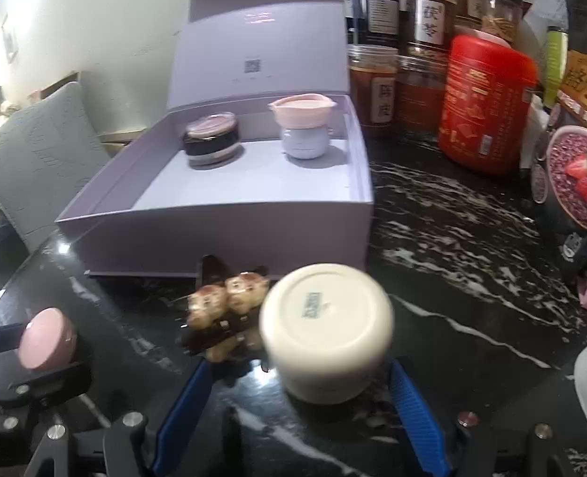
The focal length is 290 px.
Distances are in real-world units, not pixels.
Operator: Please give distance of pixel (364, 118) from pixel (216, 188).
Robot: A straight line from pixel (364, 118) to pixel (216, 188) would be 193 millimeters long.
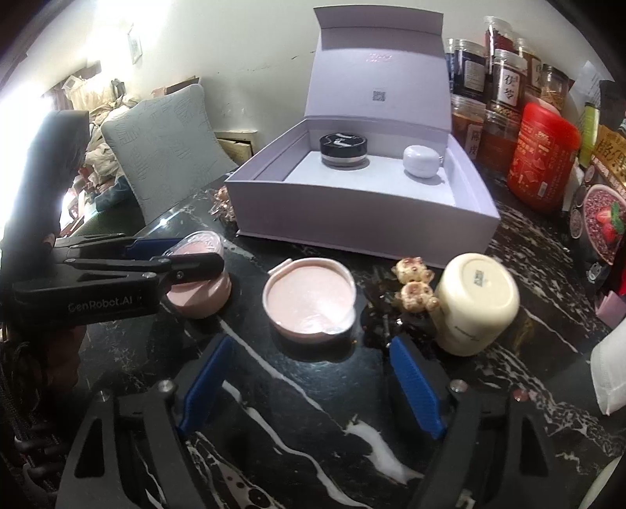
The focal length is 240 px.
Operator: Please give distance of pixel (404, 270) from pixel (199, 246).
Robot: A straight line from pixel (404, 270) to pixel (199, 246) would be 149 millimeters long.
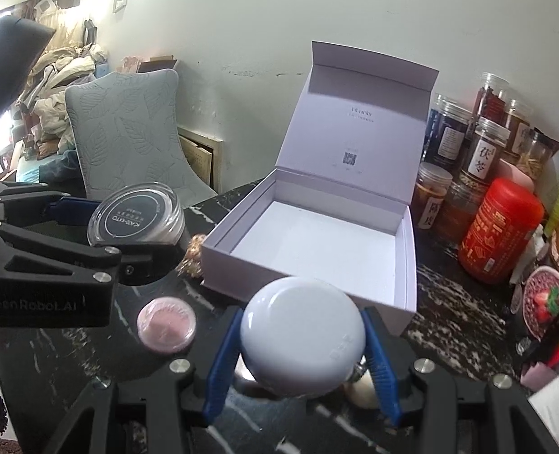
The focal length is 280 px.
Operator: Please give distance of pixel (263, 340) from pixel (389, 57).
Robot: A straight line from pixel (263, 340) to pixel (389, 57) would be 466 millimeters long.
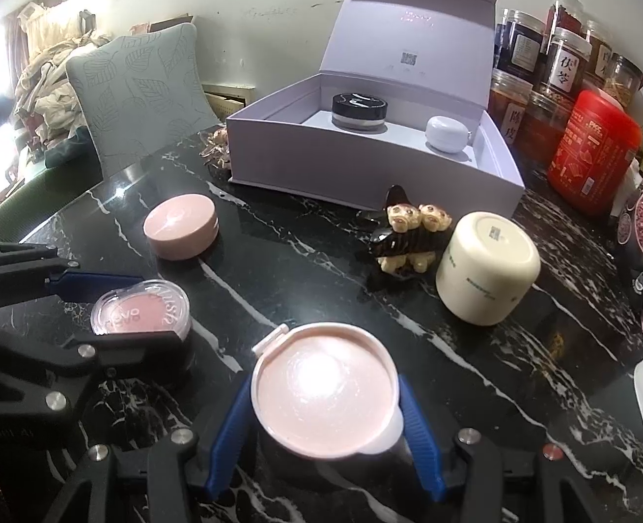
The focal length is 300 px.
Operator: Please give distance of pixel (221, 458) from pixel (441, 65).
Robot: A straight line from pixel (221, 458) to pixel (441, 65) would be 436 millimeters long.
